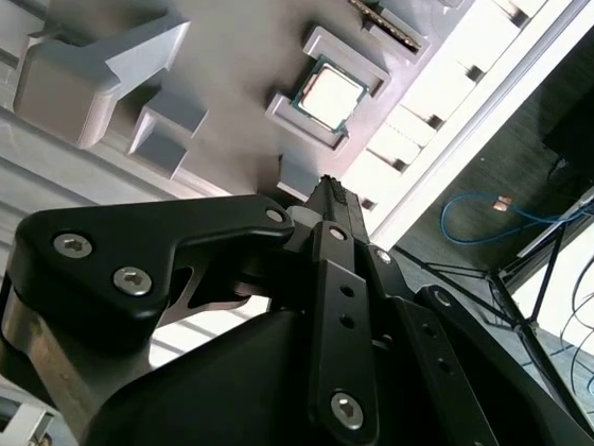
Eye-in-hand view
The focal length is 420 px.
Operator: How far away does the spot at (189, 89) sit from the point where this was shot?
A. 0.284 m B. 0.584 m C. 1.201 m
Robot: A
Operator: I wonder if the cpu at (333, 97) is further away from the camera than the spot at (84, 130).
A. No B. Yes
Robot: B
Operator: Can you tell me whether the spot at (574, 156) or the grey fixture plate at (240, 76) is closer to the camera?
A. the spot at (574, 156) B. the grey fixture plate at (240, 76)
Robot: B
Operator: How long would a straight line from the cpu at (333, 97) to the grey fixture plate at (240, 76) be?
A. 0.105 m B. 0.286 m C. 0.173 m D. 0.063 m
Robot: D
